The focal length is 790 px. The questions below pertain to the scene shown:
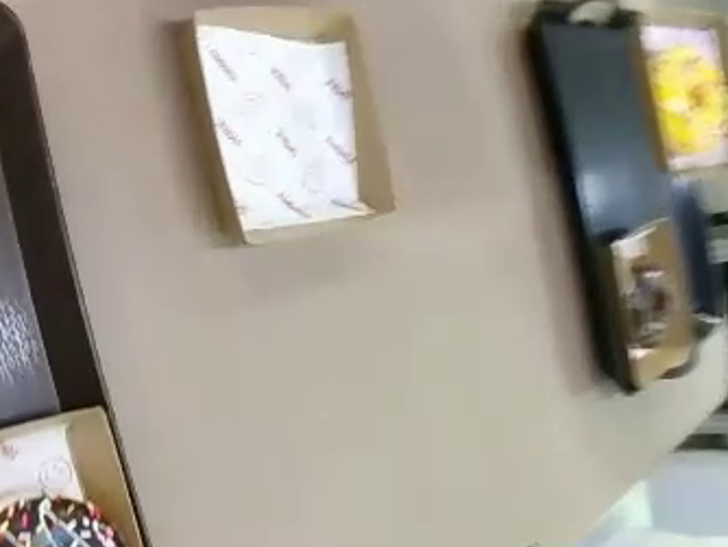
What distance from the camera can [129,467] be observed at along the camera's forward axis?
0.413 m

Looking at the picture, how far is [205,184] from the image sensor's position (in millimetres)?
468

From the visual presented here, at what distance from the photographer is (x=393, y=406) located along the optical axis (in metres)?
0.553

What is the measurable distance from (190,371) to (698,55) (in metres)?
0.508

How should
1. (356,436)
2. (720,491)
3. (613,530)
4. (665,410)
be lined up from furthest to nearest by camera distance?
(720,491) → (613,530) → (665,410) → (356,436)

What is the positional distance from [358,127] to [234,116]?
3.94 inches

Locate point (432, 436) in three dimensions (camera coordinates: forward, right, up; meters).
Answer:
(0.577, 0.052, -0.121)

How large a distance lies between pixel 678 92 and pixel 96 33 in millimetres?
462

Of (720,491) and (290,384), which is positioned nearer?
(290,384)

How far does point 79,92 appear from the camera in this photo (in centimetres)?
41.7

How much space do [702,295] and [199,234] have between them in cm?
67.5

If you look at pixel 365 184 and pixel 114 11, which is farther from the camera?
pixel 365 184

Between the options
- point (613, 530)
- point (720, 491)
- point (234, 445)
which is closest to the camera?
point (234, 445)

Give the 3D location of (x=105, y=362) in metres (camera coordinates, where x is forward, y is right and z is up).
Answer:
(0.411, -0.140, -0.048)

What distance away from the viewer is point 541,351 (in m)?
0.681

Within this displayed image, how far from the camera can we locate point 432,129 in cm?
61.4

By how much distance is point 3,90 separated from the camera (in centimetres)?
37.3

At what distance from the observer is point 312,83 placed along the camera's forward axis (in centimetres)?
52.9

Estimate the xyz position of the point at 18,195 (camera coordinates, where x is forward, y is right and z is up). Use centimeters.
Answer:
(37.8, -17.6, 4.2)

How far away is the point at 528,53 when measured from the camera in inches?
28.47

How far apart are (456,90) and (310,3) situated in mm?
155

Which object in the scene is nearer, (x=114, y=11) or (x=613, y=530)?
(x=114, y=11)

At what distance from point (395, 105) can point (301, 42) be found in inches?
3.79
